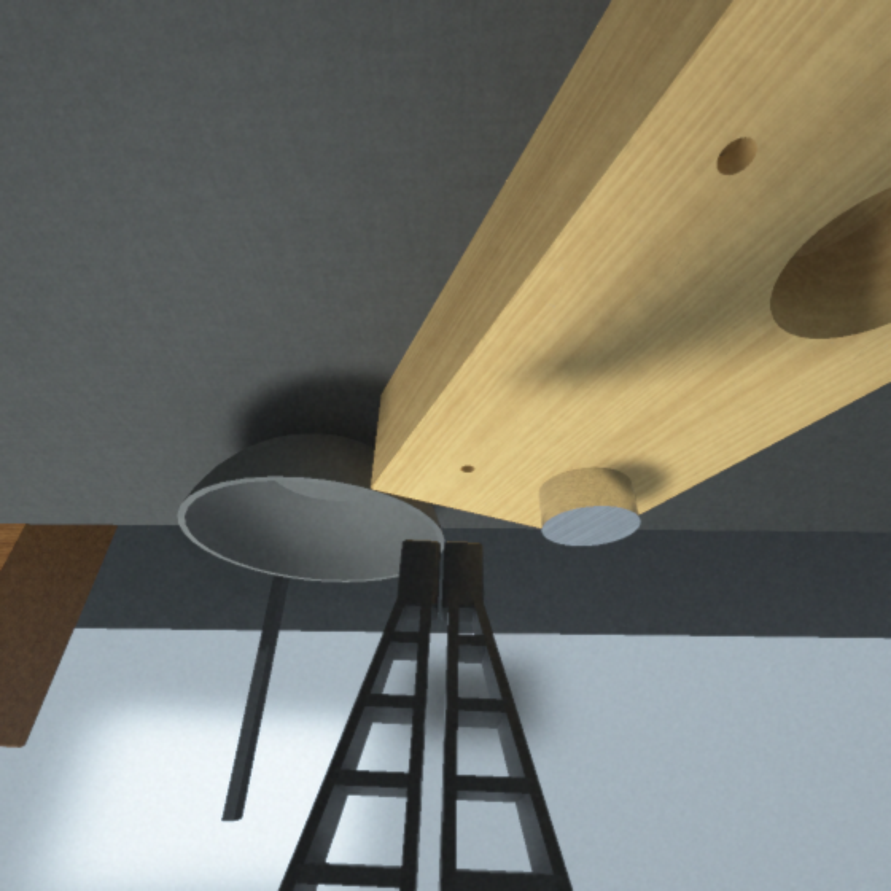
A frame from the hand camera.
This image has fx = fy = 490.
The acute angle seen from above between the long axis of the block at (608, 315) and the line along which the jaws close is 65 deg.
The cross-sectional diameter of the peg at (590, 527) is 3.5 cm.
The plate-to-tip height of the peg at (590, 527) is 1.6 cm.
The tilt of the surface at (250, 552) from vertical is 18 deg.
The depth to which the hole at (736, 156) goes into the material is 0.7 cm.
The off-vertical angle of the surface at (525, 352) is 90 deg.
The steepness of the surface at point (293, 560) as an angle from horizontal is 70 deg.
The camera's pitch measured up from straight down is 56 deg.
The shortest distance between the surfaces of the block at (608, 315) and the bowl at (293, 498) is 0.6 cm.
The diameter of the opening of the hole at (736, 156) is 0.7 cm.
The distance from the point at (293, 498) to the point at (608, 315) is 22.2 cm.
